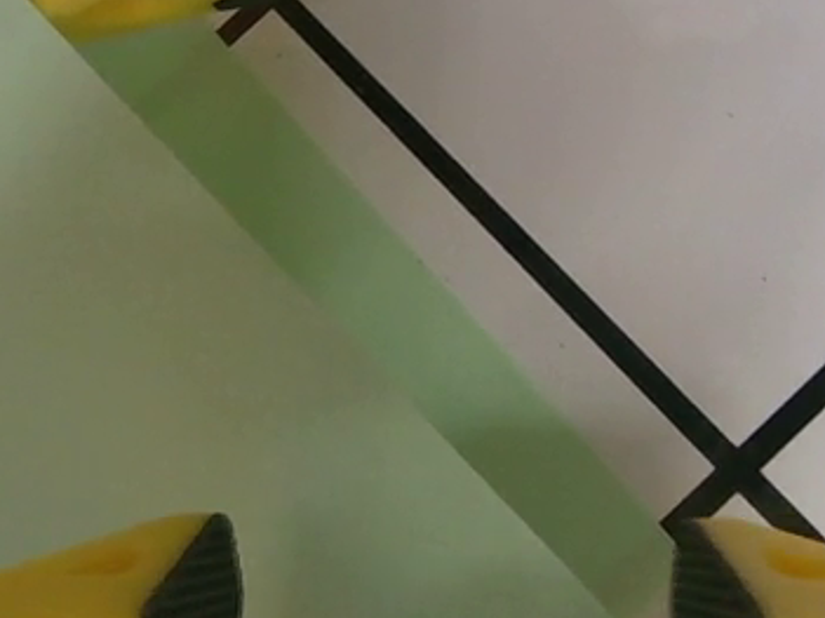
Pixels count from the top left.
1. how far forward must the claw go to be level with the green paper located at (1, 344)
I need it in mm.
32 millimetres
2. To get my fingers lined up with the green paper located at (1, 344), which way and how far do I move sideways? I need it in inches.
2 inches to the left
